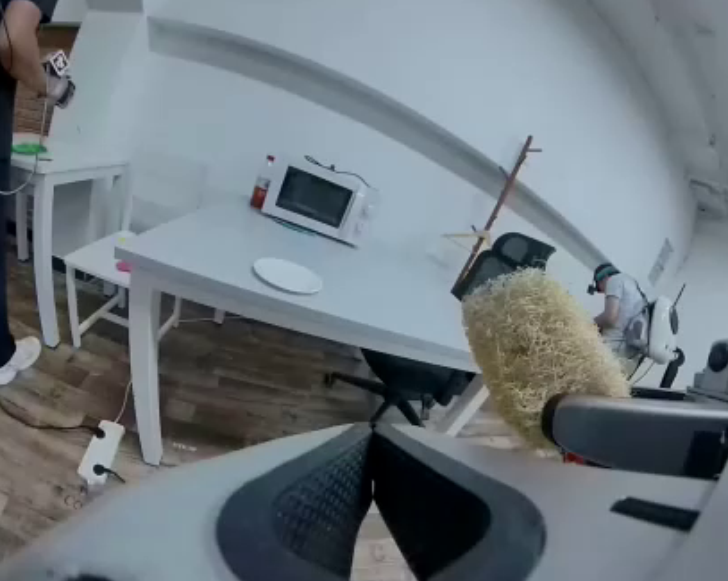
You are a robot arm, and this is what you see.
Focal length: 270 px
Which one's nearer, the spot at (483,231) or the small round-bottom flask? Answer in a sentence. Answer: I don't see a small round-bottom flask.
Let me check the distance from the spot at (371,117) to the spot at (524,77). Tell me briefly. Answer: Approximately 1.02 m.
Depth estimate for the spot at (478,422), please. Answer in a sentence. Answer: The spot at (478,422) sits about 1.55 m away.
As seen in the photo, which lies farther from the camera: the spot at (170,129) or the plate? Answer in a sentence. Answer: The farther one is the spot at (170,129).
